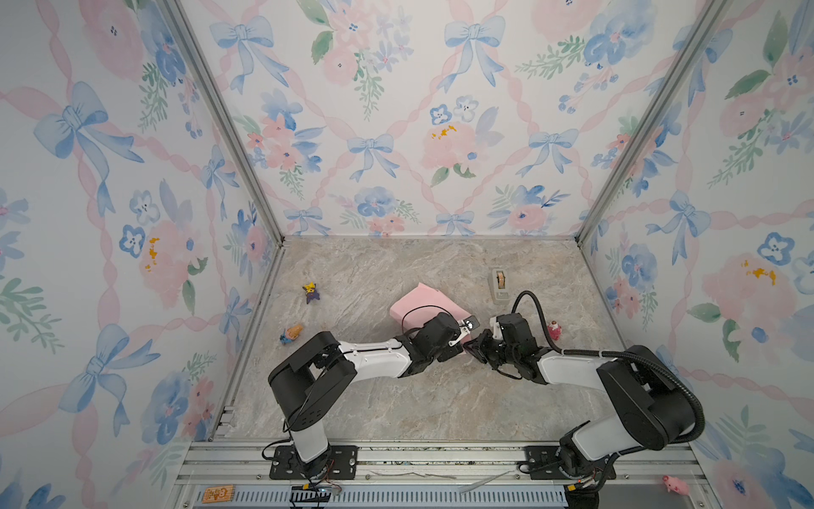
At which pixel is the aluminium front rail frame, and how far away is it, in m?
(663, 474), 0.733 m
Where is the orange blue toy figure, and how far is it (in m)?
(291, 334), 0.945 m
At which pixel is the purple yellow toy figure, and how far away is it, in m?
(311, 293), 1.044 m
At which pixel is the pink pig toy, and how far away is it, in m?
(671, 483), 0.713 m
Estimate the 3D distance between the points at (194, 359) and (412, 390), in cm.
56.1
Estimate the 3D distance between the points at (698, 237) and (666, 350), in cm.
31.0
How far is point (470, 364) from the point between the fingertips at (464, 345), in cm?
5.8
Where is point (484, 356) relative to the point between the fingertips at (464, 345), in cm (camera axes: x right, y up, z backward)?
3.7, -1.0, 9.3
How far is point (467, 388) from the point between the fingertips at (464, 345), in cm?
12.0
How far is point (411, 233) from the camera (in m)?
1.259
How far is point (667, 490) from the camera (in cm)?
72.0
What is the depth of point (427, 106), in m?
0.914
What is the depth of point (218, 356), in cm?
88.2
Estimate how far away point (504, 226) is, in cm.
126.2
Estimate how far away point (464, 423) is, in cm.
81.7
